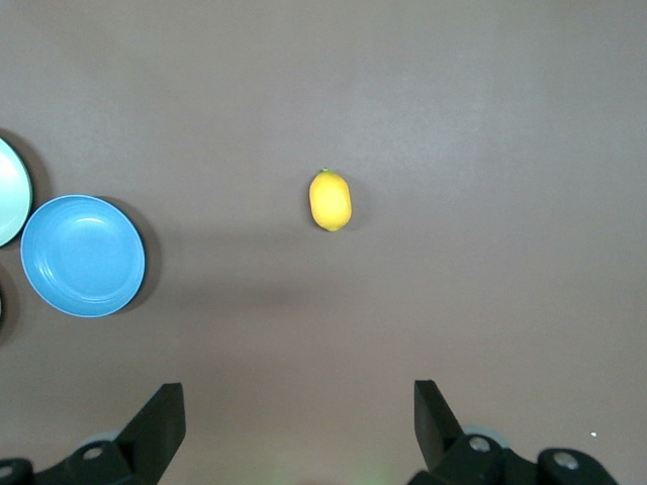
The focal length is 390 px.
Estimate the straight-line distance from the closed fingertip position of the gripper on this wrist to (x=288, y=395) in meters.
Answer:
0.539

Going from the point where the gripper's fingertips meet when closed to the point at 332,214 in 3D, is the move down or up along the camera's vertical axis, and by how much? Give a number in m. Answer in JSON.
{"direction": "up", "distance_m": 0.102}

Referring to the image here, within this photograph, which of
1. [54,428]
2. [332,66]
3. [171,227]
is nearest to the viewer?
[332,66]

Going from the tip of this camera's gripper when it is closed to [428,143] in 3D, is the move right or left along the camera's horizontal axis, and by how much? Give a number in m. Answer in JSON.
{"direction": "right", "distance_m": 0.165}

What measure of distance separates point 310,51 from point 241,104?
130mm

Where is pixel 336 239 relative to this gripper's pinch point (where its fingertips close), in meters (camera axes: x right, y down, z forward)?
(0.027, -0.066, 0.454)

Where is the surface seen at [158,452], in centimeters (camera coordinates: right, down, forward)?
(-5.4, 6.7, 12.5)

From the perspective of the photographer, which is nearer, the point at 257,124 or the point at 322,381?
the point at 257,124

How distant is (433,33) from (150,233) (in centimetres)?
52.8

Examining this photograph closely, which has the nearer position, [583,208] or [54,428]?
[583,208]

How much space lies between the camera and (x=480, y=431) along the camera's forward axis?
661mm

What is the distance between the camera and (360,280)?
0.626m

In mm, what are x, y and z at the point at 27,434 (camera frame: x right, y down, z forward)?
(-532, 341, 692)

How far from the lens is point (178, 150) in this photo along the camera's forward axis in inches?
23.72

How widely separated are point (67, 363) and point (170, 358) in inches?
7.21

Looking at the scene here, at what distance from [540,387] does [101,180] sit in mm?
789

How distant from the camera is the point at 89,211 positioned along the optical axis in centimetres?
61.0

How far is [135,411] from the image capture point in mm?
678

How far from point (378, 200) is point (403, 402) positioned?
343 mm

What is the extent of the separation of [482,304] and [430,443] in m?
0.545

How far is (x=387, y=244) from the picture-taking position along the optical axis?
61.5cm

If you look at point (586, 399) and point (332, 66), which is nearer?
point (332, 66)

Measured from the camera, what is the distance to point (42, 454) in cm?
69.8

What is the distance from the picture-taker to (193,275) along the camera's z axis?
2.082ft

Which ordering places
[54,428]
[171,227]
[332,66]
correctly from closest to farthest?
[332,66]
[171,227]
[54,428]

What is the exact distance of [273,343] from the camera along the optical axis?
2.128 feet

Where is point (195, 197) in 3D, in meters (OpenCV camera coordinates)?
(-0.205, -0.073, 0.614)
